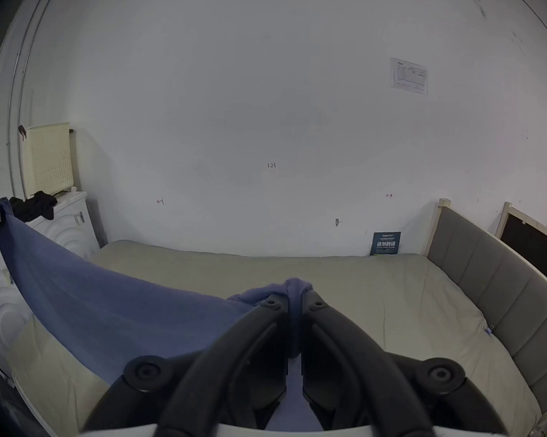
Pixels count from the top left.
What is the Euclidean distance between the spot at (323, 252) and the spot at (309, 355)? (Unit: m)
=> I'd say 1.029 metres.
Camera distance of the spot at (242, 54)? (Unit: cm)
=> Around 72.1 centimetres.
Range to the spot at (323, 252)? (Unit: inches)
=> Depth: 42.2 inches.
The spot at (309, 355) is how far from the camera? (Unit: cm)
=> It's 8.2 centimetres away.
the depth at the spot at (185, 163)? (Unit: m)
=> Somewhere near 0.951 metres.
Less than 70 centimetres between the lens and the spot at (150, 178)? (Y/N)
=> N
